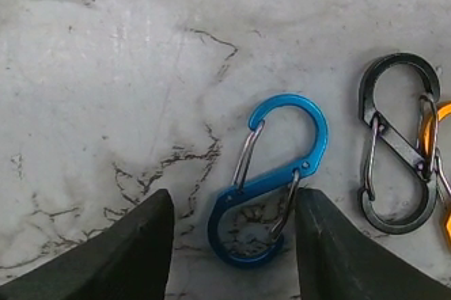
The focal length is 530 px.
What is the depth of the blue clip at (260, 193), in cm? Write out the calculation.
Real span ≈ 5.2 cm
Edges: (230, 264), (303, 98)
Span in pixels = sqrt((303 - 230)^2 + (264 - 98)^2) = 181 px
Distance = focal length * real span / span in pixels = 530 * 5.2 / 181 = 15.2 cm
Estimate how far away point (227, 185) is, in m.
0.15
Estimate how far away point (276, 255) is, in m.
0.16
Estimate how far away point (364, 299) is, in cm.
7.3
